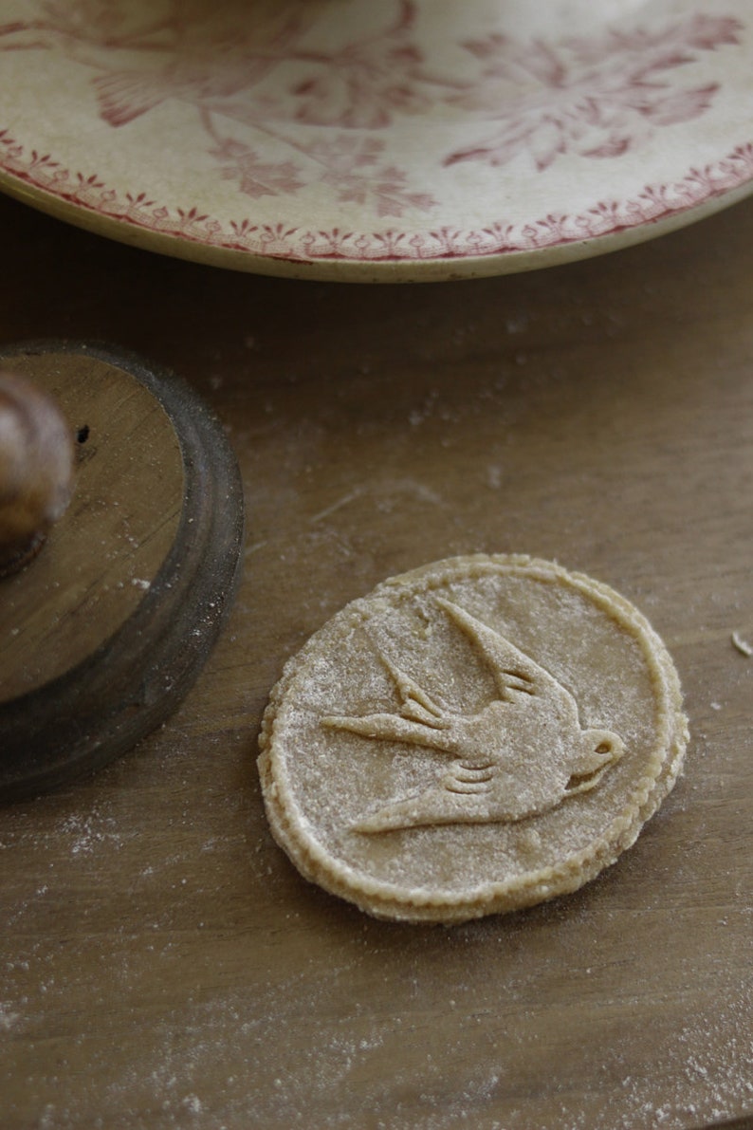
Measured from the camera, the round cookie dough disc is eleven inches away.
A straight line from pixel (538,766) to pixel (247,187) would be five inches long.
Between pixel (538,766) and pixel (434,416), the object deeper in the scene is pixel (434,416).
The camera's distance to pixel (485,101) comes out to thirteen inches.
From the lens, pixel (247,187) is about twelve inches away.
The straight-line distance between the round cookie dough disc at (472,738) and pixel (485,101) is five inches.
